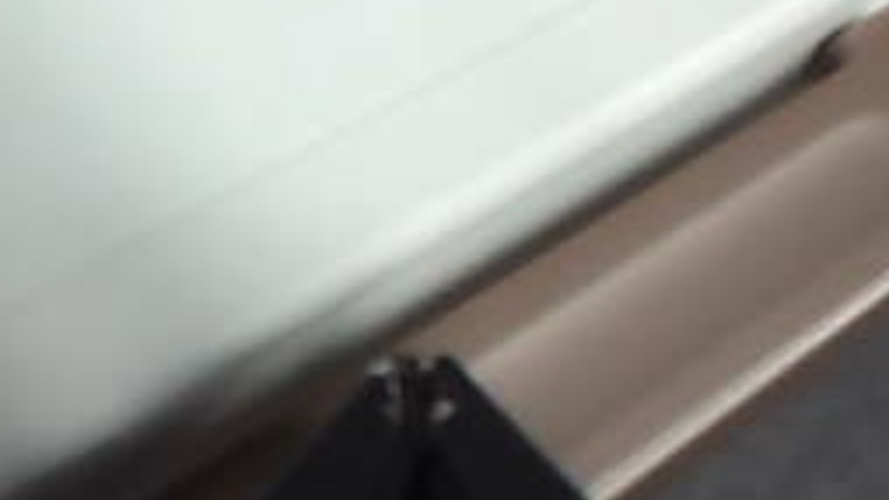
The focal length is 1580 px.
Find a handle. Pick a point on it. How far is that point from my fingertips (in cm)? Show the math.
Where the fingertips would meet: at (432, 475), depth ~ 12.3 cm
Handle: at (775, 246), depth ~ 16.6 cm
Forward = object depth - fingertip depth = 16.6 - 12.3 = 4.3 cm
Right of the fingertips ~ 3.6 cm
Down from the fingertips ~ -1.4 cm
Total distance = sqrt(forward**2 + right**2 + down**2) = sqrt(4.3**2 + 3.6**2 + (-1.4)**2) = 5.8 cm
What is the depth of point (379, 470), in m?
0.108
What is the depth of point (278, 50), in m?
0.155
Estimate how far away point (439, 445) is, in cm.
11.2
